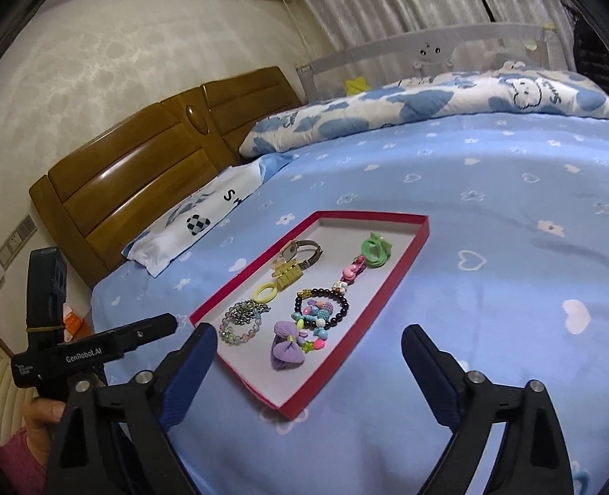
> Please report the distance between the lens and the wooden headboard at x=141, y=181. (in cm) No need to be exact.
86 centimetres
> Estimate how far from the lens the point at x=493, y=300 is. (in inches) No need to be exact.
7 inches
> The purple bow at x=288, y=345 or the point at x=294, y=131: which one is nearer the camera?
The purple bow at x=288, y=345
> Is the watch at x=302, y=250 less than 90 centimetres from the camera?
Yep
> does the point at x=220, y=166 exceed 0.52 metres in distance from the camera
Yep
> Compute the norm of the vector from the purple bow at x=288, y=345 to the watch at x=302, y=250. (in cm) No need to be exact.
20 centimetres
